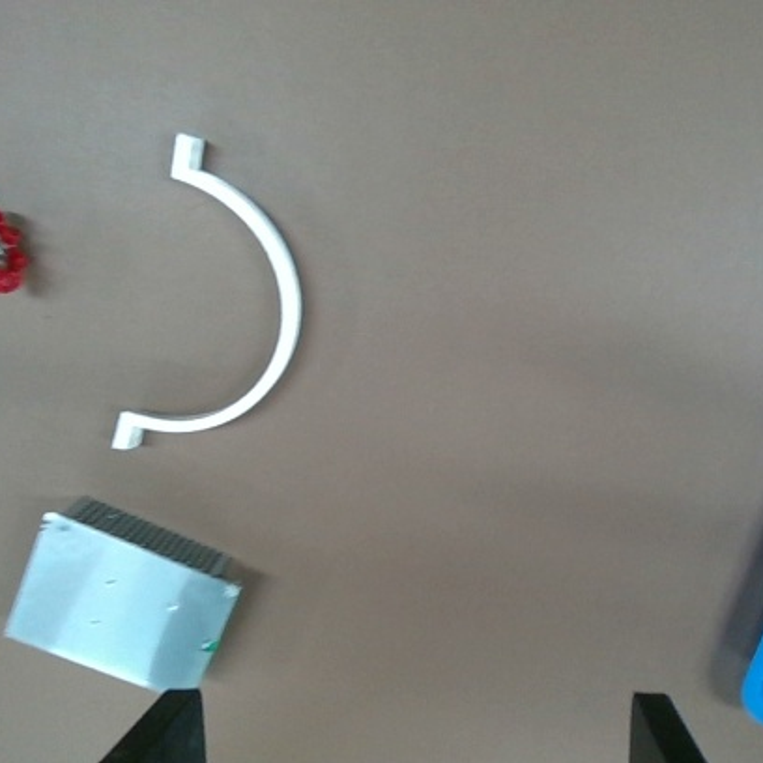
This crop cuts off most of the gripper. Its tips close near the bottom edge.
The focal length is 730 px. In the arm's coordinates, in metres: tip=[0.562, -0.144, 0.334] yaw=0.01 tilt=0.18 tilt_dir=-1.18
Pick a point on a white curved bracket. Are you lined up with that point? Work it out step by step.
White curved bracket: pixel (187, 148)
Spot straight below the gripper: (411, 421)
Gap right in the image ≈ -0.123 m
Gap up in the image ≈ 0.171 m
Image right, in the arm's axes = (cos(yaw), sin(yaw)) = (cos(0.01), sin(0.01)) = (1.000, 0.010)
Image up, in the arm's axes = (-sin(yaw), cos(yaw)) = (-0.010, 1.000)
Move = gap right · image right + gap up · image up = -0.123 · (1.000, 0.010) + 0.171 · (-0.010, 1.000) = (-0.125, 0.170) m
Goal = tip + move = (0.562, -0.144) + (-0.125, 0.170) = (0.437, 0.026) m
Distance to move = √((-0.125)² + 0.170²) = 0.211 m
Lined up (within 0.02 m)? 0.211 ≥ 0.02, so no
